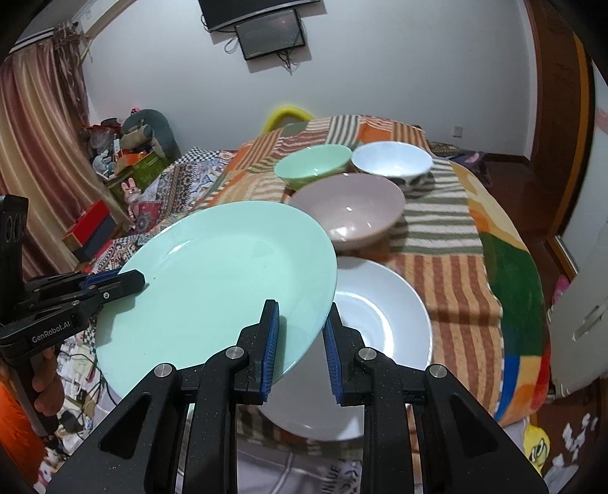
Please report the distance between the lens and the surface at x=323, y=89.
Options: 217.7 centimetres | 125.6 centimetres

125.6 centimetres

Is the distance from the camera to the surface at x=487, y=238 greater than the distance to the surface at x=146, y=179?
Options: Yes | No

No

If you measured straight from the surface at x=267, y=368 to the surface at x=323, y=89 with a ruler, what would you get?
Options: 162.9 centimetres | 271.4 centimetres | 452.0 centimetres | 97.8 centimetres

162.9 centimetres

